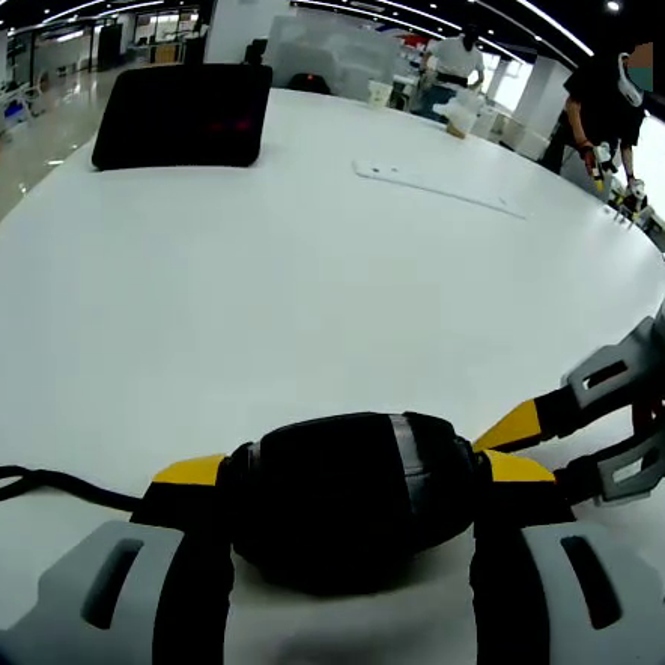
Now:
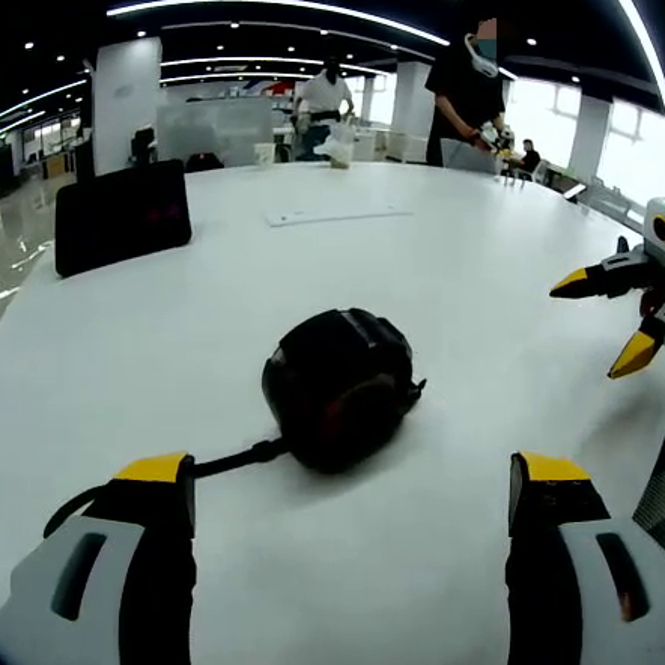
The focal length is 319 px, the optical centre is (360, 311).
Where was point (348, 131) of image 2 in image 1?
[474, 100]
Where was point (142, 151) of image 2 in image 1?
[255, 58]
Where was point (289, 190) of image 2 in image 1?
[393, 140]
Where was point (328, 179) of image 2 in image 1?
[439, 143]
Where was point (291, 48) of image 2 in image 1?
[433, 6]
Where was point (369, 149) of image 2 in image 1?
[486, 128]
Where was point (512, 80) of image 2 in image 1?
[645, 116]
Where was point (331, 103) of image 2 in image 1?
[462, 68]
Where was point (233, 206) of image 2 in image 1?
[324, 138]
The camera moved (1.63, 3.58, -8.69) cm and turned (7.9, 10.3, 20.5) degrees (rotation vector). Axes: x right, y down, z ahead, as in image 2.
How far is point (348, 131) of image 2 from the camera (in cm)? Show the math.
Same point in image 1: (474, 100)
Lens distortion: too large to triangulate
Estimated depth ≈ 92.0 cm
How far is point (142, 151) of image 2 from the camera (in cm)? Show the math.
Same point in image 1: (255, 58)
Lens distortion: too large to triangulate
Estimated depth ≈ 306.1 cm
